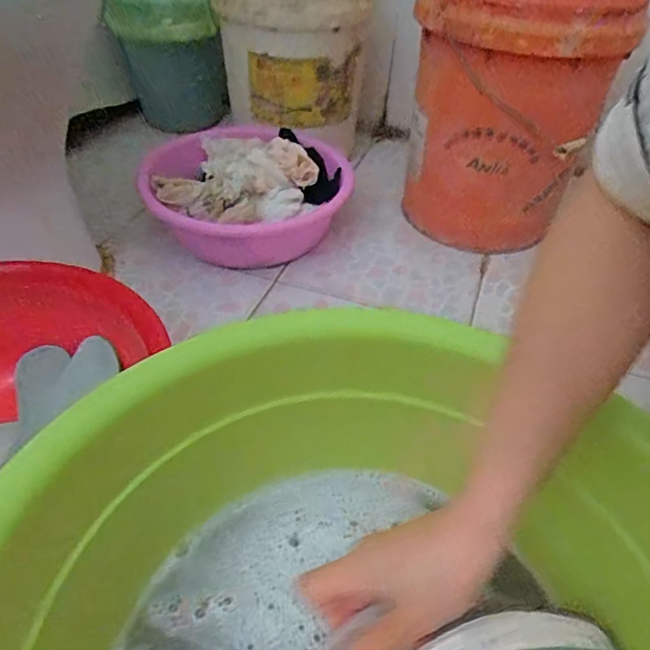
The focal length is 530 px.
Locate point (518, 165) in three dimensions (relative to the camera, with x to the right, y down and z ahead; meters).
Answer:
(0.291, -0.240, 0.791)

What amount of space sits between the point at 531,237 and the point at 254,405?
0.668 m

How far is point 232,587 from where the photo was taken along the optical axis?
43.4 cm

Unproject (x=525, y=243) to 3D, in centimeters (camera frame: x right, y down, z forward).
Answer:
(34.9, -14.2, 91.5)

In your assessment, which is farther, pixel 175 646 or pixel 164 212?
pixel 164 212

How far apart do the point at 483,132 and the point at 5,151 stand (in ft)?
2.166

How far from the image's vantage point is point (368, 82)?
1041mm

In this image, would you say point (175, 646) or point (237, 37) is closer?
point (175, 646)

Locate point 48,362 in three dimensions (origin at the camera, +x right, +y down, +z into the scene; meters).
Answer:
(-0.318, 0.043, 0.607)

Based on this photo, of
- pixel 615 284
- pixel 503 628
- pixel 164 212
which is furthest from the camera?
pixel 164 212

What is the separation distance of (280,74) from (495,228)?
1.504 ft

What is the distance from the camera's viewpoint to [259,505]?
1.602 ft

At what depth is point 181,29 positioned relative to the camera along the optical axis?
1.023 meters

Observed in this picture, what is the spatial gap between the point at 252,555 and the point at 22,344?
0.367 meters

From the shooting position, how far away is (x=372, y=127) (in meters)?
1.145

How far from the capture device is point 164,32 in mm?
1026

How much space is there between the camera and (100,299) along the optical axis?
0.562 m

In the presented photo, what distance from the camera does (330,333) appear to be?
45.6 cm

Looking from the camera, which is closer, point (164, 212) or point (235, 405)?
point (235, 405)

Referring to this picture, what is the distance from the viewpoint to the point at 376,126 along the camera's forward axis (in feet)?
3.806

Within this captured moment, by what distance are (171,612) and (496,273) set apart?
66.7 centimetres

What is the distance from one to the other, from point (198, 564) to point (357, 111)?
88.9 centimetres

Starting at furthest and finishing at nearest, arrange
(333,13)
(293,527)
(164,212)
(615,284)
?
(333,13), (164,212), (293,527), (615,284)
